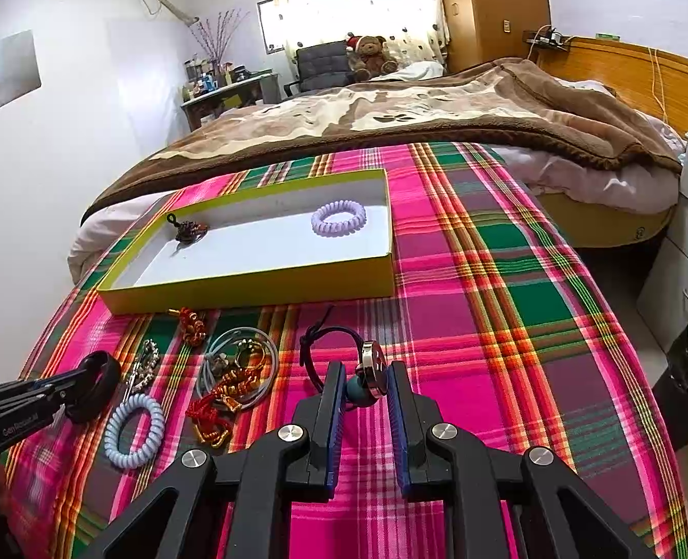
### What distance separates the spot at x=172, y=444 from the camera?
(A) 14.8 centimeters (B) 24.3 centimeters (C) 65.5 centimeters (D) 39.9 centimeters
(A)

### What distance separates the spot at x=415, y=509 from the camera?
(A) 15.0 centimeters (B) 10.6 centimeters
(B)

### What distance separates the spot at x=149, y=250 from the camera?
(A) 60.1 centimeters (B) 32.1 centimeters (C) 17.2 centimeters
(B)

